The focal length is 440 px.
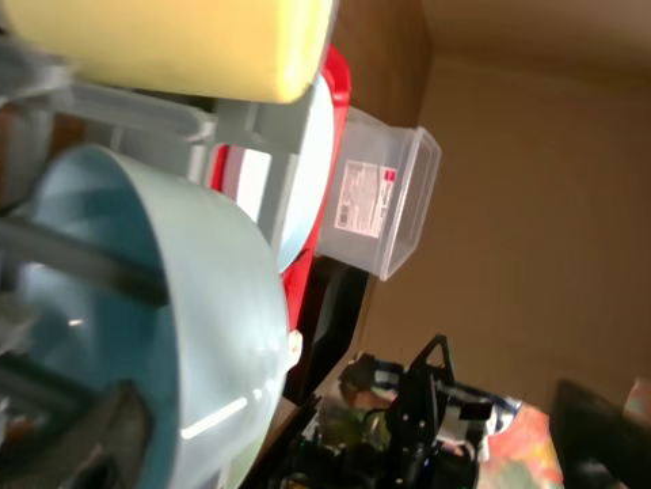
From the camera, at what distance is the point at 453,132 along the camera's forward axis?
1.056 meters

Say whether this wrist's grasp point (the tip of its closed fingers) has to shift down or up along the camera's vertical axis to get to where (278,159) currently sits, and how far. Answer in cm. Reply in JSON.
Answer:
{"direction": "up", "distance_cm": 6.9}

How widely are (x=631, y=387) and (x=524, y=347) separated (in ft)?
0.805

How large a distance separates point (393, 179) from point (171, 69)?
0.367 meters

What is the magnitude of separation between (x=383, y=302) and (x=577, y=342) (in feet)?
1.545

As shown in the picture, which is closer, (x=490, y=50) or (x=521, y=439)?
(x=490, y=50)

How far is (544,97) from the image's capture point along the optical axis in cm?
97.2

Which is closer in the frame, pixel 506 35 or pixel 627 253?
pixel 506 35

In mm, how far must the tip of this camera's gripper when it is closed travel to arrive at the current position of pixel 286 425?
648

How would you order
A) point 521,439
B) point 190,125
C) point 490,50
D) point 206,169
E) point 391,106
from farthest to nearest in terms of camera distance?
point 521,439 > point 490,50 > point 391,106 > point 206,169 > point 190,125

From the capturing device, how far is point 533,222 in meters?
1.003

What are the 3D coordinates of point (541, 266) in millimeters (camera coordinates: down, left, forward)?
(53, -509, 1005)

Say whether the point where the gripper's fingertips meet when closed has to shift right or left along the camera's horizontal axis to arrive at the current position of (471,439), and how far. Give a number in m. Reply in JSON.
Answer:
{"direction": "right", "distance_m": 0.180}

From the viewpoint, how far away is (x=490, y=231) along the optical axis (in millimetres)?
1040

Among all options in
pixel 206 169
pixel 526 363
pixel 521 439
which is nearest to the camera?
pixel 206 169

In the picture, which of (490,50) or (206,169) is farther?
(490,50)

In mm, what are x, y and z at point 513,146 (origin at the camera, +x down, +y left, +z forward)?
(-230, -440, 1006)

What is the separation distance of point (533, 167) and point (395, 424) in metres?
0.725

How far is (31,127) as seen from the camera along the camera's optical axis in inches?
6.75

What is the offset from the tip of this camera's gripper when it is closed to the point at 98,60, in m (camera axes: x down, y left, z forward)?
(-0.091, 0.074, 0.044)

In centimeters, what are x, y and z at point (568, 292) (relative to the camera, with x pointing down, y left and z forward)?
(11.2, -56.6, 98.8)

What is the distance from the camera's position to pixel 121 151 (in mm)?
199

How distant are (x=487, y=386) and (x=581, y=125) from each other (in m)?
0.653

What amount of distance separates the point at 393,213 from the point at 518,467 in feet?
8.151

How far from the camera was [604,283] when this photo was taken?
0.960 meters

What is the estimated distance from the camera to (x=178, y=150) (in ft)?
0.632

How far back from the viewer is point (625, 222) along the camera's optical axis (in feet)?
3.063
